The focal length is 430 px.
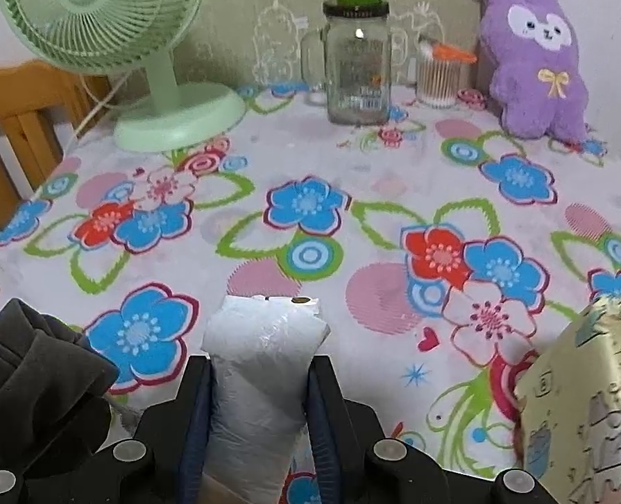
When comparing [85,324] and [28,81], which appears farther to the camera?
[28,81]

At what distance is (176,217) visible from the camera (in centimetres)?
36.7

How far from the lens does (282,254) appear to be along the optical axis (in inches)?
12.79

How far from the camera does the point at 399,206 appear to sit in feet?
1.183

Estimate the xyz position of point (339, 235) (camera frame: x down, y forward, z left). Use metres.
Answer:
(-0.013, 0.338, -0.023)

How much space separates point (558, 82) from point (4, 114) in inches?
32.76

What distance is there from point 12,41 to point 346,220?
0.620 metres

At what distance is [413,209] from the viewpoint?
14.11 inches

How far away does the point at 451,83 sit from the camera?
1.607 ft

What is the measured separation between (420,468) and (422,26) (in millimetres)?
577

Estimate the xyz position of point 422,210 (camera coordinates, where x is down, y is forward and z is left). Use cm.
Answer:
(-3.6, 35.8, -9.6)

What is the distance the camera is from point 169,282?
307 mm

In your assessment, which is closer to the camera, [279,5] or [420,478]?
[420,478]

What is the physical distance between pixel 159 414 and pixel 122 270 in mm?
260

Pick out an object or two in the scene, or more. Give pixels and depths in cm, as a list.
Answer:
- brown core (254, 412): 11.1 cm

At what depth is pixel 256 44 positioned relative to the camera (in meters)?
0.547

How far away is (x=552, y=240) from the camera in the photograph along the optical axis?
324 millimetres

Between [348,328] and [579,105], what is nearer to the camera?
[348,328]
